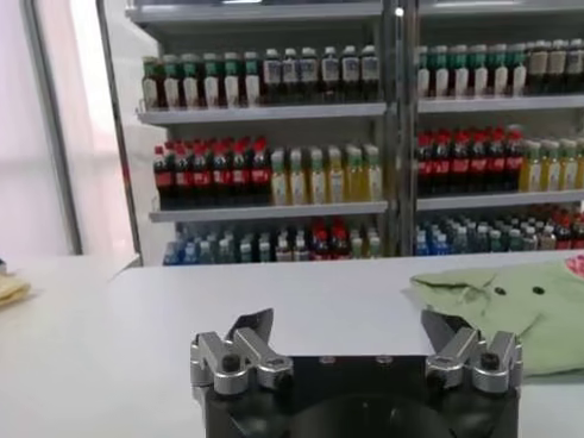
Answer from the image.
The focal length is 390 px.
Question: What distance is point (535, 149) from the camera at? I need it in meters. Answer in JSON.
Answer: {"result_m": 1.42}

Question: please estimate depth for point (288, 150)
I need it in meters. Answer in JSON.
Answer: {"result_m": 1.59}

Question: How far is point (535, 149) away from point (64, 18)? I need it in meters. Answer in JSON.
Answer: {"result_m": 2.28}

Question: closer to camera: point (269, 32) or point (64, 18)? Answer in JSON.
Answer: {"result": "point (269, 32)"}

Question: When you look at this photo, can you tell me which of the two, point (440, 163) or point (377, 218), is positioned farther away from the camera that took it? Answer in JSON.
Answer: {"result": "point (377, 218)"}

